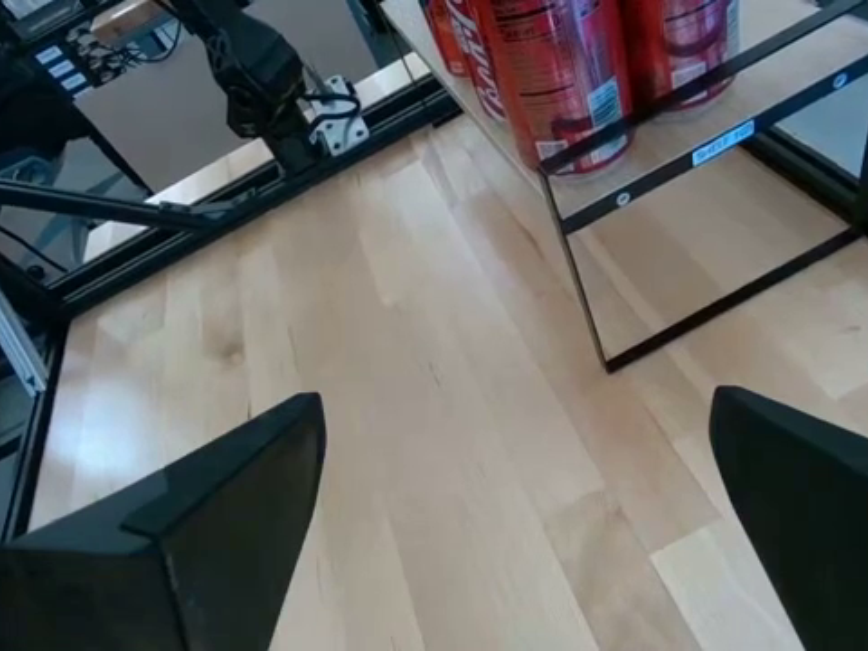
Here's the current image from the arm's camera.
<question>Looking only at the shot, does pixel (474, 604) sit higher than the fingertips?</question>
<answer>no</answer>
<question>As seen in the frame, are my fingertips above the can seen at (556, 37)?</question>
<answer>no</answer>
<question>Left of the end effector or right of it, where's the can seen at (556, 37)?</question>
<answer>right</answer>
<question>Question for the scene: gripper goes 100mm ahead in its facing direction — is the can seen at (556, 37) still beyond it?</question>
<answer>yes</answer>
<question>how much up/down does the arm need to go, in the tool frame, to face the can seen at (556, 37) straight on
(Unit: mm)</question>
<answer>83 up</answer>
